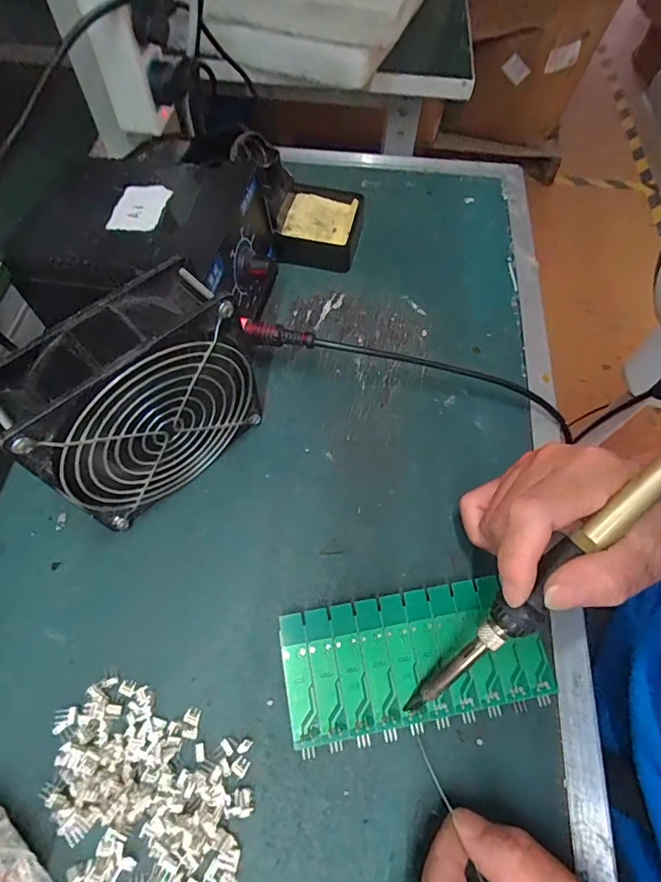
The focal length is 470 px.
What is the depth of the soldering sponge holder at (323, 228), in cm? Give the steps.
Opposite edges: (279, 212), (362, 226)
True span: about 7.2 cm
Apparent span = sqrt((362 - 279)^2 + (226 - 212)^2) = 84 px
Distance from the camera = focal length * true span / apparent span = 470 * 7.2 / 84 = 40.3 cm
